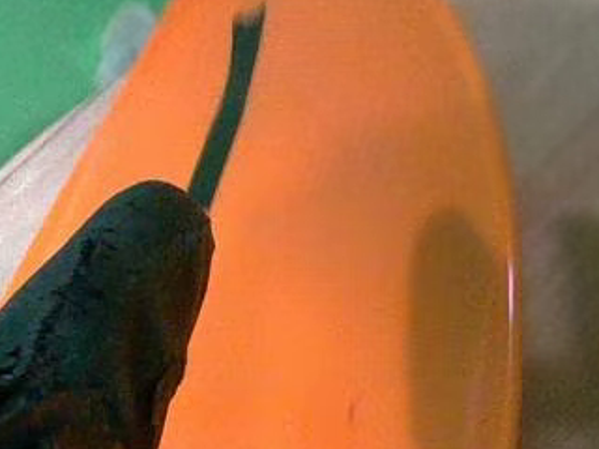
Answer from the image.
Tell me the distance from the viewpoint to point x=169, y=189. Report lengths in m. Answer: I'd say 0.099 m.
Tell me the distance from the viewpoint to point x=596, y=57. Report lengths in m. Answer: Maybe 0.227 m.
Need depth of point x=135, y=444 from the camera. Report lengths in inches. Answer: Depth: 2.9 in.
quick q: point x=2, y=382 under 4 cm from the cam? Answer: No
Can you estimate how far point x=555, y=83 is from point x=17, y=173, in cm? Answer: Approximately 27.9 cm.
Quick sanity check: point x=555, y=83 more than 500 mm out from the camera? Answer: No
